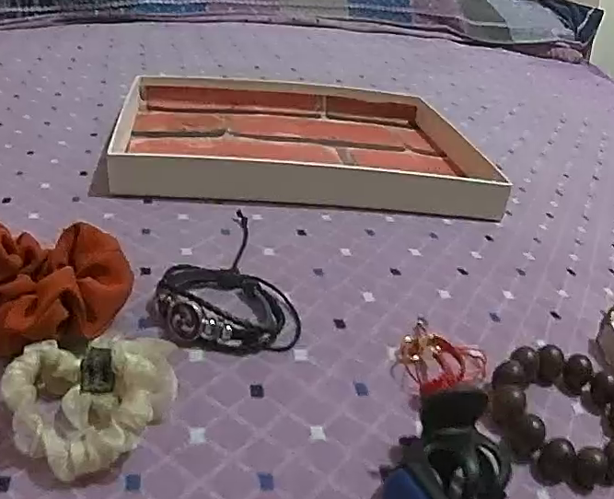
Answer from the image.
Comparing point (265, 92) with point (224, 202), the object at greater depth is point (265, 92).
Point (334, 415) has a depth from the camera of 0.256 m.
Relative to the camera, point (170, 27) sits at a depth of 1.073 m.
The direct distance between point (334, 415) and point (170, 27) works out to 1.011 m.
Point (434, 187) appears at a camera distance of 0.453 m.
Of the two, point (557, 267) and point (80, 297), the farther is point (557, 267).
